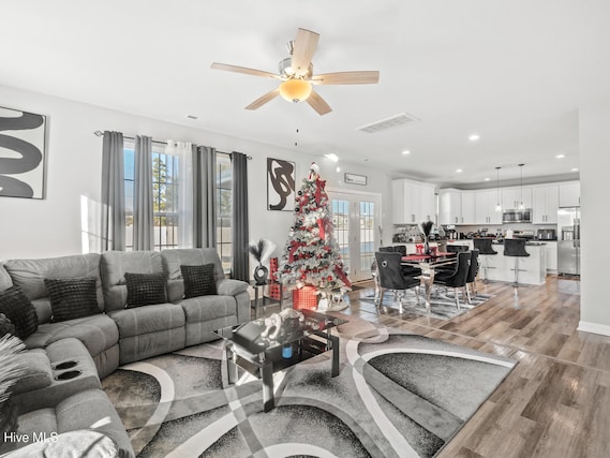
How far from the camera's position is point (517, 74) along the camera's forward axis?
294 cm

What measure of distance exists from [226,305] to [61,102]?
9.54 feet

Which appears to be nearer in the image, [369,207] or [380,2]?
[380,2]

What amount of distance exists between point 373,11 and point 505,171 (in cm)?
724

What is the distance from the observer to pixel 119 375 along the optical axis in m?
2.69

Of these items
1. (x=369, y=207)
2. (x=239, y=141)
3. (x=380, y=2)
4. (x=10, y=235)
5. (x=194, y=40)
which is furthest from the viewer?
(x=369, y=207)

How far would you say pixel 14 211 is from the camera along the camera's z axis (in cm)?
318

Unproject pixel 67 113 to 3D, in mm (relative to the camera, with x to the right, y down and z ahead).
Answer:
(-2664, -1295, 3456)

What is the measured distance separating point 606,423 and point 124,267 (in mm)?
4223

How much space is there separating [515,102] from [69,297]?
5.09 m

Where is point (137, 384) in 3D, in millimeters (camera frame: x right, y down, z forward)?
(-1384, 1287, 2556)

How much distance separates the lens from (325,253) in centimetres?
488

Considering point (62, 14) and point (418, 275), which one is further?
point (418, 275)

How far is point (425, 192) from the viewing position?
8.44 meters

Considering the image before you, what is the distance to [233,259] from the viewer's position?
4.63 meters

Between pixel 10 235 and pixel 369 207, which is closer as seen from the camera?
pixel 10 235

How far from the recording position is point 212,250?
408cm

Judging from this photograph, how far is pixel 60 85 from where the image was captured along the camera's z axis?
313 centimetres

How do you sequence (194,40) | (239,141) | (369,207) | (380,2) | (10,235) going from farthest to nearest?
(369,207) > (239,141) > (10,235) > (194,40) > (380,2)

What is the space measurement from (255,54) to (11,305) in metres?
2.72

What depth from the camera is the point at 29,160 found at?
323 cm

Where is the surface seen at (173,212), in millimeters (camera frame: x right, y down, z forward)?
(-1789, -217, 4192)

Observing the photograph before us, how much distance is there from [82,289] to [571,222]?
31.9 ft
